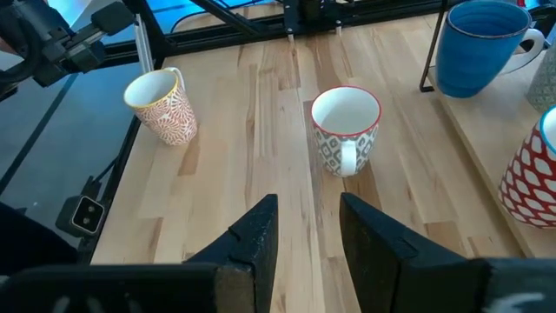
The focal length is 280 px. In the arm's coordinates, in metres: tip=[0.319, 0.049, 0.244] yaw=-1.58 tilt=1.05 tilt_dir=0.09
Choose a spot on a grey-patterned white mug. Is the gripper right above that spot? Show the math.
Grey-patterned white mug: pixel (346, 109)
Going straight down, the gripper lands: below the picture
Gap right in the picture ~ 0.045 m
Gap up in the picture ~ 0.231 m
Picture right, in the arm's axes = (cos(yaw), sin(yaw)) = (cos(-1.58), sin(-1.58)) = (-0.009, -1.000)
Picture up, in the arm's axes = (-sin(yaw), cos(yaw)) = (1.000, -0.009)
Move = gap right * picture right + gap up * picture up = 0.045 * (-0.009, -1.000) + 0.231 * (1.000, -0.009) = (0.231, -0.047) m
New position = tip + move = (0.319, 0.049) + (0.231, -0.047) = (0.550, 0.002) m
Length of the move = sqrt(0.231**2 + (-0.047)**2) = 0.236 m
Lined up (within 0.02 m)? 0.236 >= 0.02, so no
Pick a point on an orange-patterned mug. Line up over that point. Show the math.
Orange-patterned mug: pixel (165, 88)
Going straight down, the gripper lands: below the picture
Gap right in the picture ~ -0.232 m
Gap up in the picture ~ 0.318 m
Picture right, in the arm's axes = (cos(yaw), sin(yaw)) = (cos(-1.58), sin(-1.58)) = (-0.009, -1.000)
Picture up, in the arm's axes = (-sin(yaw), cos(yaw)) = (1.000, -0.009)
Move = gap right * picture right + gap up * picture up = -0.232 * (-0.009, -1.000) + 0.318 * (1.000, -0.009) = (0.320, 0.229) m
New position = tip + move = (0.319, 0.049) + (0.320, 0.229) = (0.639, 0.278) m
Length of the move = sqrt(0.320**2 + 0.229**2) = 0.393 m
Already lined up (within 0.02 m)? 0.393 >= 0.02, so no
